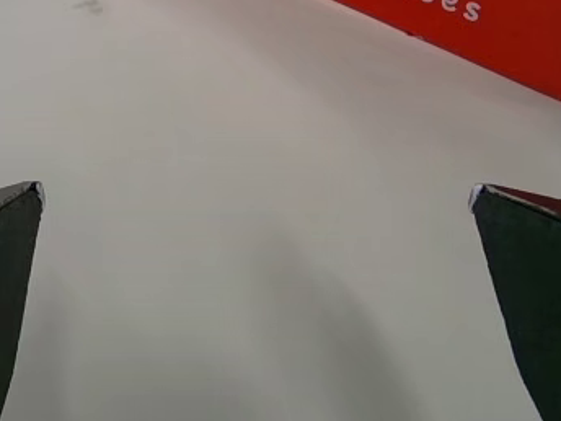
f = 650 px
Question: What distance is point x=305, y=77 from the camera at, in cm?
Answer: roughly 22.7 centimeters

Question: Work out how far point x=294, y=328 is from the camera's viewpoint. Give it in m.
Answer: roughly 0.155 meters

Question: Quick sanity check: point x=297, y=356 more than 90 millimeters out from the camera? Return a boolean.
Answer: true

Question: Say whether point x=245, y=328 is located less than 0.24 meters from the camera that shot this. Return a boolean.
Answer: true

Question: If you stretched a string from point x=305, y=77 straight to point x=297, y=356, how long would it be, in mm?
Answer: roughly 111 millimeters

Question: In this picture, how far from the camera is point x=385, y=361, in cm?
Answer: roughly 15.2 centimeters

